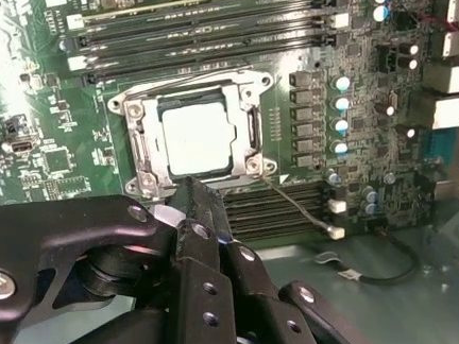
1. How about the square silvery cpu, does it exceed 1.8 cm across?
Yes
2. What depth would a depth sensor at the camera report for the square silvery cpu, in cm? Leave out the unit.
26.9
